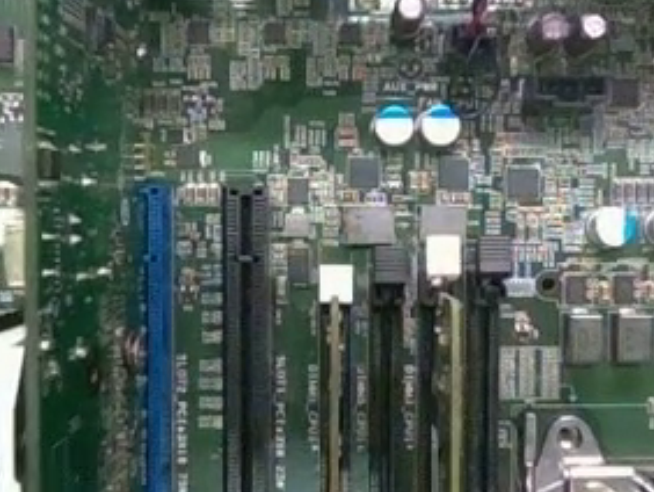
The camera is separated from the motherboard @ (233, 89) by 19 centimeters.
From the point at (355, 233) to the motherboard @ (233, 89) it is 4 centimeters.
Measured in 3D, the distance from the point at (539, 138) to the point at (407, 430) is 7 centimeters.
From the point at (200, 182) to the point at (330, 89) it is 3 centimeters.
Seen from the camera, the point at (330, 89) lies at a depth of 19 centimeters.
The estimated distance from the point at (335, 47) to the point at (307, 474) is 9 centimeters.
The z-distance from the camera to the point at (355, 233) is 19 centimeters.
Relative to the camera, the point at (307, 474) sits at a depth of 19 centimeters.
